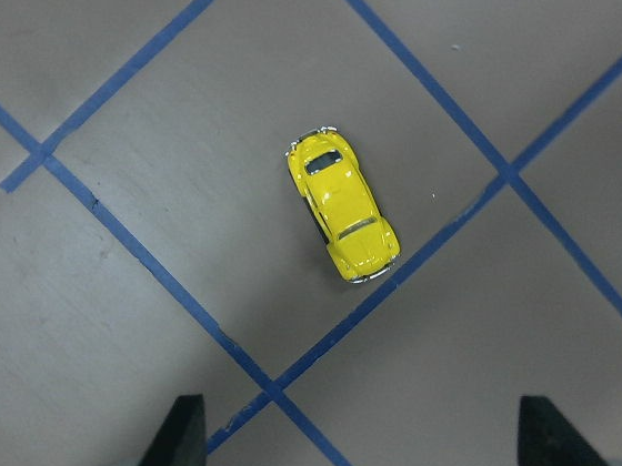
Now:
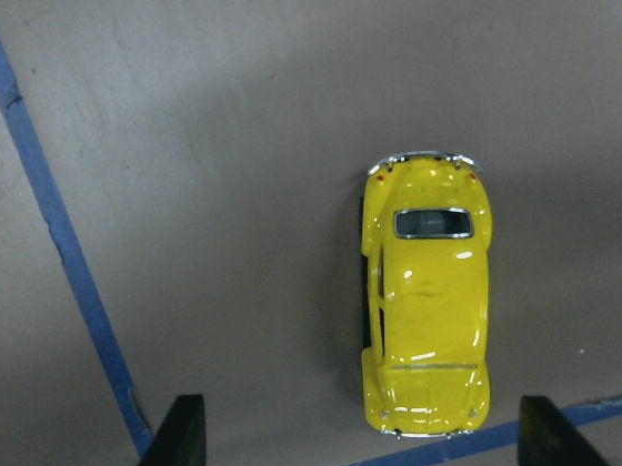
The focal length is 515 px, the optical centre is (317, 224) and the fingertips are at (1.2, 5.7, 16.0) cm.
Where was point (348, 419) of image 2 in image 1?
[337, 287]
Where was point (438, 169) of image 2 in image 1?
[316, 137]
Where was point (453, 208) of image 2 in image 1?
[331, 150]
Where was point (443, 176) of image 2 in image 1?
[320, 139]
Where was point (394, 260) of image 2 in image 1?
[313, 185]
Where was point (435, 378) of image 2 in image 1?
[362, 235]
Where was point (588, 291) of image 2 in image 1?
[421, 164]
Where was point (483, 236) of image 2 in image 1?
[351, 158]
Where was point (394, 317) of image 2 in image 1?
[326, 212]
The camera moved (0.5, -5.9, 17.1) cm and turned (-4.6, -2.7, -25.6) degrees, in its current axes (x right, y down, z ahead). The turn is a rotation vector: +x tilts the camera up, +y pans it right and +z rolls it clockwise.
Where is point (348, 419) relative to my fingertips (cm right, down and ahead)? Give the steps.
Same point in image 1: (337, 287)
Lens distortion: small
With the camera's turn undone = (337, 287) rotated by (4.6, 2.7, 25.6) degrees = (340, 255)
Shift in y = 255 - 419 = -164 px
Pixels from centre = 255 - 224 = 31 px
Depth = (focal length · move down - pixels from centre · move ahead) / shift = (515 · (-5.9) - 31 · 17.1) / (-164) = (-3038.5 - 530.1) / (-164) = -3568.6 / (-164) = 21.8 cm
Right of the camera = (x - centre x) · depth / focal length = (348 - 317) · 21.8 / 515 = 1.3 cm
Down from the camera = (y - centre y) · depth / focal length = (419 - 224) · 21.8 / 515 = 8.3 cm
Offset = (right, down, depth) - fingertips = (1.3, 8.3, 21.8) - (1.2, 5.7, 16.0) = (0.1, 2.6, 5.8) cm
Between the fingers? no
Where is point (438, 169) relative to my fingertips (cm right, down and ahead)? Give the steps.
Same point in image 1: (316, 137)
Lens distortion: small
With the camera's turn undone = (316, 137) rotated by (4.6, 2.7, 25.6) degrees = (387, 109)
Shift in y = 109 - 169 = -60 px
Pixels from centre = 109 - 224 = -115 px
Depth = (focal length · move down - pixels from centre · move ahead) / shift = (515 · (-5.9) - (-115) · 17.1) / (-60) = (-3038.5 - (-1966.5)) / (-60) = -1072 / (-60) = 17.9 cm
Right of the camera = (x - centre x) · depth / focal length = (438 - 317) · 17.9 / 515 = 4.2 cm
Down from the camera = (y - centre y) · depth / focal length = (169 - 224) · 17.9 / 515 = -1.9 cm
Offset = (right, down, depth) - fingertips = (4.2, -1.9, 17.9) - (1.2, 5.7, 16.0) = (3.0, -7.6, 1.9) cm
Between the fingers? no
